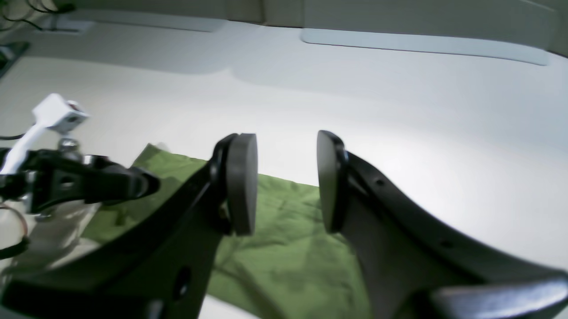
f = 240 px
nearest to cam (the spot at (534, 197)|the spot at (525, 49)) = the spot at (534, 197)
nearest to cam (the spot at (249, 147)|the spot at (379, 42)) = the spot at (249, 147)
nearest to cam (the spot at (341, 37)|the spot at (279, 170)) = the spot at (279, 170)
